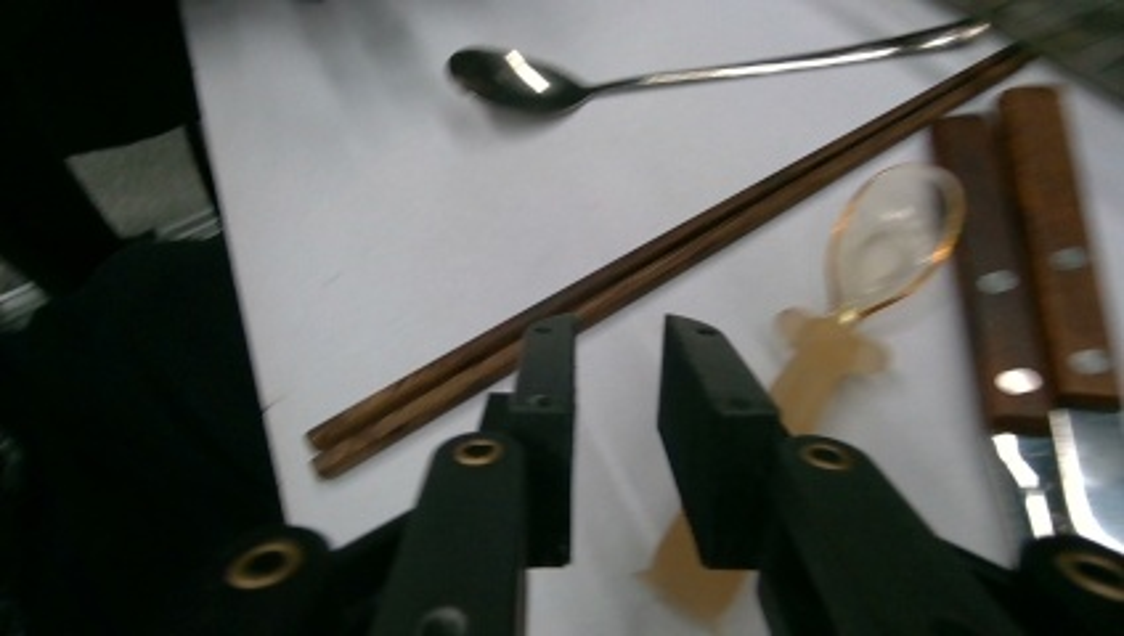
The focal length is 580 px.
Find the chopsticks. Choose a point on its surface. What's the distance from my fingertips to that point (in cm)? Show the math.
Where the fingertips would meet: at (607, 351), depth ≈ 11.2 cm
Chopsticks: at (637, 282), depth ≈ 16.3 cm
Forward = object depth − fingertip depth = 16.3 − 11.2 = 5.1 cm
Right of the fingertips ≈ 1.3 cm
Down from the fingertips ≈ -1.7 cm
Distance = √(forward² + right² + down²) = √(5.1² + 1.3² + (-1.7)²) = 5.5 cm
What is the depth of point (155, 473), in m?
0.244
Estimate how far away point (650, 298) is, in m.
0.165
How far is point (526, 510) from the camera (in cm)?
6.5
